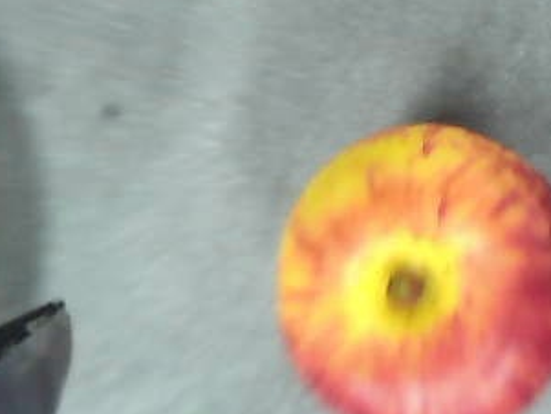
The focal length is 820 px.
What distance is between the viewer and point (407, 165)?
0.17 m

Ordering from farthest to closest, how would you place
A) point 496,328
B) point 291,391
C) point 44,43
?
point 44,43
point 291,391
point 496,328

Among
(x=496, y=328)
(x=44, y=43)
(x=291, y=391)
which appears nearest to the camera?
(x=496, y=328)

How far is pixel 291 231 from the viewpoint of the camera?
186mm

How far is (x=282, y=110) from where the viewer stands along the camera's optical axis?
24.4 centimetres

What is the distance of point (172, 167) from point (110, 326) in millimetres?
50

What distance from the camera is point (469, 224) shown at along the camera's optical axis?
0.17m

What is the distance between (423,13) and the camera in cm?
23.5

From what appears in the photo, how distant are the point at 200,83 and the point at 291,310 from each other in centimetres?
9.4

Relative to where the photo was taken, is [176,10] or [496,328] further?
[176,10]

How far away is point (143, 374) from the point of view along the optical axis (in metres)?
0.25

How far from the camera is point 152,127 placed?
0.831 feet

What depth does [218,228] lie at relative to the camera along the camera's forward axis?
24.7 centimetres

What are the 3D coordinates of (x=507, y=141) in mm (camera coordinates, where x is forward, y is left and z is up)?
(228, -66, 18)

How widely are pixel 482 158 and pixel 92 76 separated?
0.445ft

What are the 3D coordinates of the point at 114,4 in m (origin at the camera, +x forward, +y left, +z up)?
(0.258, 0.049, 0.062)

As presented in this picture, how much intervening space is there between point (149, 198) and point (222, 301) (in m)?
0.04

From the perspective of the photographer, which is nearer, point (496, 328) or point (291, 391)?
point (496, 328)

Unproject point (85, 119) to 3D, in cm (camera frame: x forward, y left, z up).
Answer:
(25.8, 5.7, 2.7)

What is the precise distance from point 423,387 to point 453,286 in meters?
0.02

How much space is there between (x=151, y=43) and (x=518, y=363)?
149 mm

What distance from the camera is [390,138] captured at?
179 millimetres

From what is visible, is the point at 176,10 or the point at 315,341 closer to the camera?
the point at 315,341
